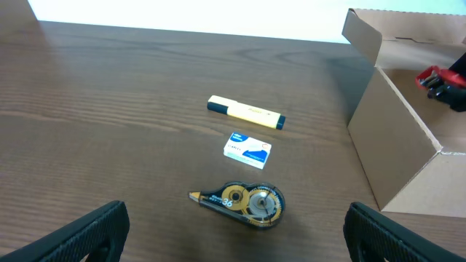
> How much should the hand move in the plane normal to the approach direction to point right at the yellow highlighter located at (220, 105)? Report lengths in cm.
Left 2.0cm, down 4.7cm.
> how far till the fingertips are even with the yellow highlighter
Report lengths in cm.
26.1cm.
